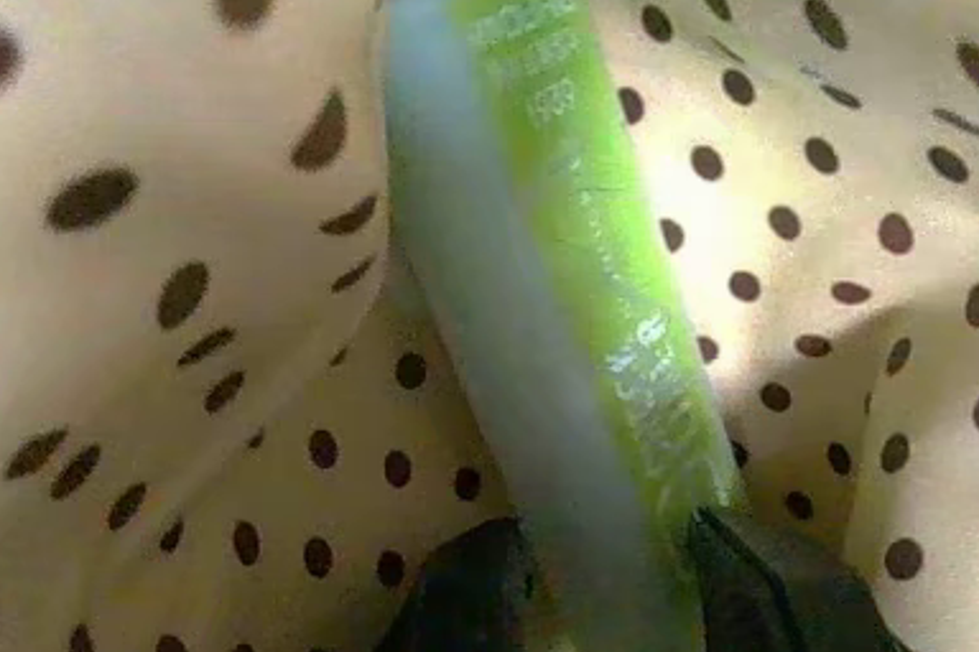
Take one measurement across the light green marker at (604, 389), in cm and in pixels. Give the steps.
Physical size ≈ 2.3 cm
Opposite edges: (480, 429), (699, 360)
Apparent size = √((699 - 480)² + (429 - 360)²) = 230 px
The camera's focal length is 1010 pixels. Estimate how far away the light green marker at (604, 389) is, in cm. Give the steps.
Depth = focal length · physical size / apparent size = 1010 · 2.3 / 230 = 10.1 cm
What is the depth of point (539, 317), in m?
0.095
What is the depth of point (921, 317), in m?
0.107
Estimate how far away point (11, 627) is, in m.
0.071
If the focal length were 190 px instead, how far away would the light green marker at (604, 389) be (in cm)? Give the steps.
Depth = focal length · physical size / apparent size = 190 · 2.3 / 230 = 1.9 cm
